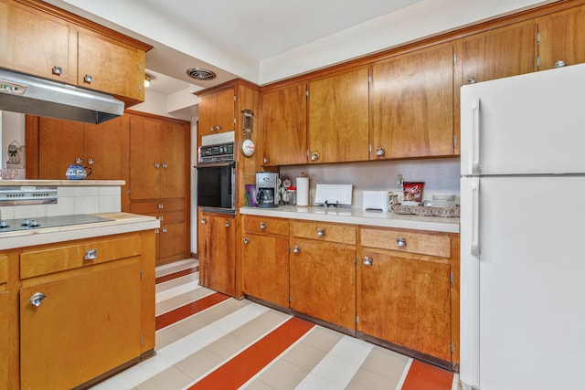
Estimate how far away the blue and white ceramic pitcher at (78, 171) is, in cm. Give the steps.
Endpoints: (65, 172), (91, 172)
Real span ~ 19.1 cm
Span in the image = 91 - 65 = 26 px
Focal length ~ 270 px
Distance = focal length * real span / span in the image = 270 * 19.1 / 26 = 198.3 cm
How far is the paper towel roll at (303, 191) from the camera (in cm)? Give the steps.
Endpoints: (302, 176), (302, 206)
Real span ~ 30.8 cm
Span in the image = 206 - 176 = 30 px
Distance = focal length * real span / span in the image = 270 * 30.8 / 30 = 277.2 cm
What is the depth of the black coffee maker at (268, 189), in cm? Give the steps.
Endpoints: (267, 171), (267, 207)
Real span ~ 36.3 cm
Span in the image = 207 - 171 = 36 px
Distance = focal length * real span / span in the image = 270 * 36.3 / 36 = 272.2 cm
